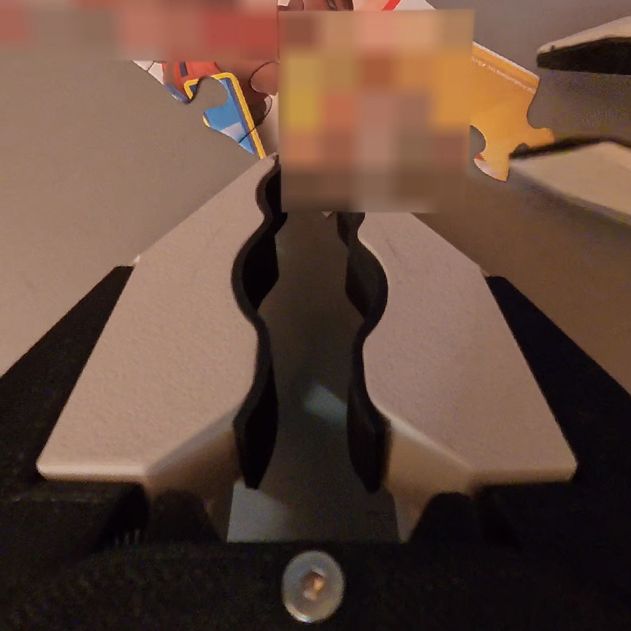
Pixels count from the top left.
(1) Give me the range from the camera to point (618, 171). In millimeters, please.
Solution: approximately 125mm
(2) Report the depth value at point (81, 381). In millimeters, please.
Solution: approximately 78mm
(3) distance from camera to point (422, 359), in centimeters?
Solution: approximately 8.1cm
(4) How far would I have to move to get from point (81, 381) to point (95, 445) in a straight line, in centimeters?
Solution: approximately 1.1cm
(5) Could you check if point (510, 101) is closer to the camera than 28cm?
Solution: yes
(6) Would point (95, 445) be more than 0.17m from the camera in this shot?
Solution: no
